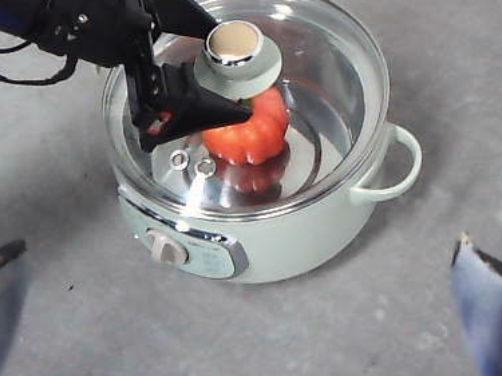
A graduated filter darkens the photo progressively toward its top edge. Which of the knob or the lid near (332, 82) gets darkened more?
The lid
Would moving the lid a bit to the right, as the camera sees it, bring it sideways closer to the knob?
No
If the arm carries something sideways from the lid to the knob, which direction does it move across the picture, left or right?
Left
